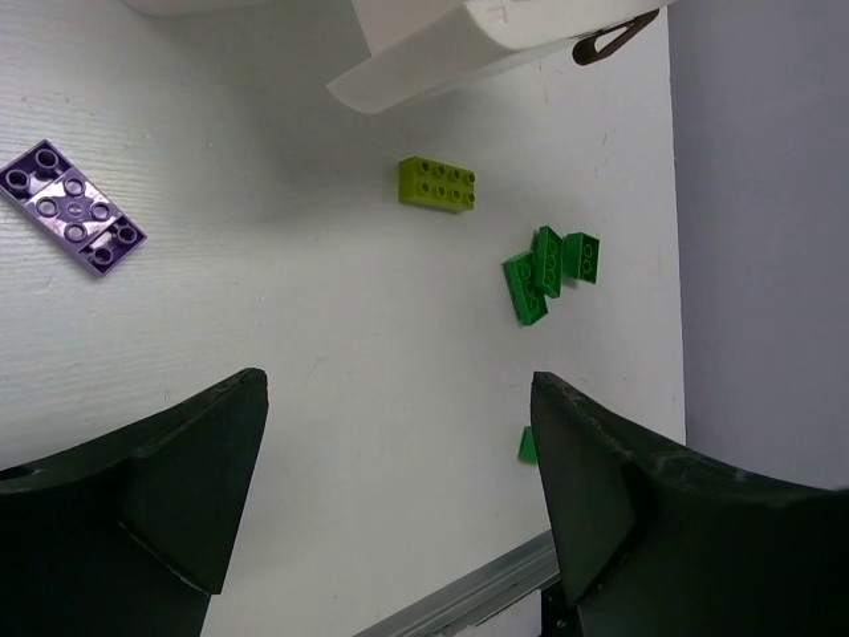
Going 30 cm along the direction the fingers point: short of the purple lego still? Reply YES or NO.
NO

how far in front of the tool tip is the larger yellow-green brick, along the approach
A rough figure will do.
25 cm

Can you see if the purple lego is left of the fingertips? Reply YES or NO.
YES

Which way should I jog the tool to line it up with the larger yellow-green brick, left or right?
Right

